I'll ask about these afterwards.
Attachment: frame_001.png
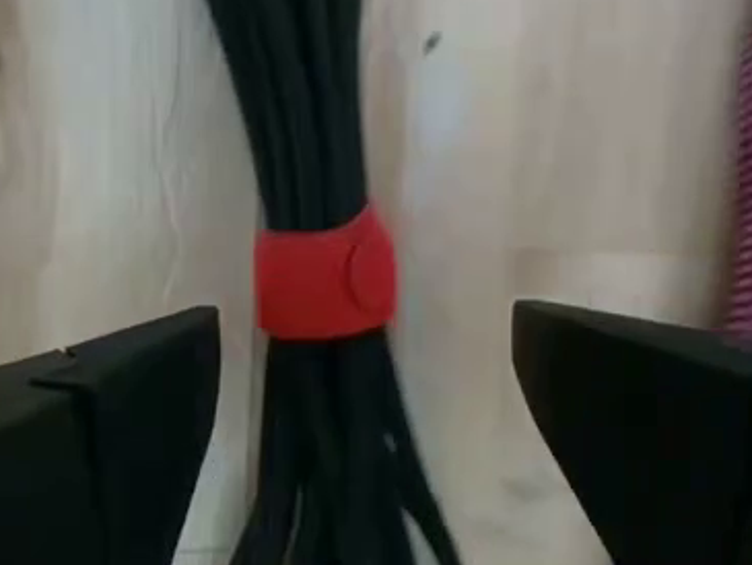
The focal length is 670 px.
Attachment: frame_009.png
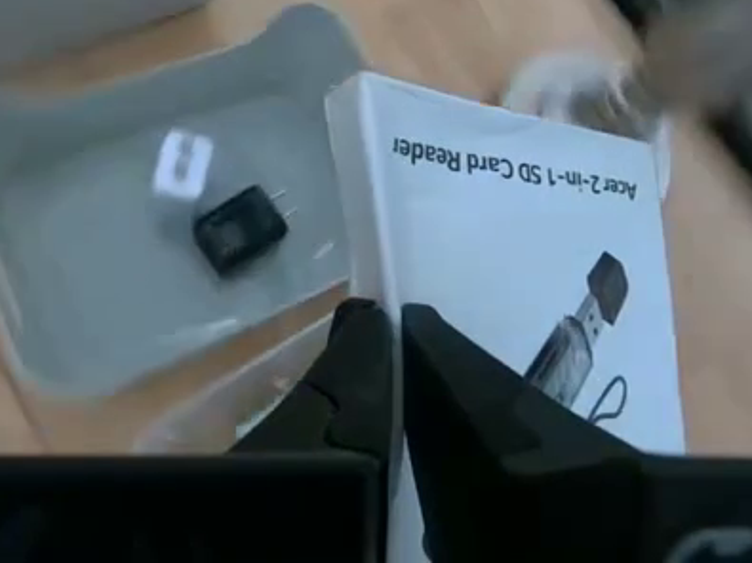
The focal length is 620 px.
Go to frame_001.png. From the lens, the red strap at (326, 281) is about 10.8 centimetres away.
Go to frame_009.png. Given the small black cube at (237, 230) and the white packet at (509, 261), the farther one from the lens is the small black cube.
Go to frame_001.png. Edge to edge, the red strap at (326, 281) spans 2.3 centimetres.
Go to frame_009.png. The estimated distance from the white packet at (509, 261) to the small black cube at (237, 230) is 20.3 centimetres.
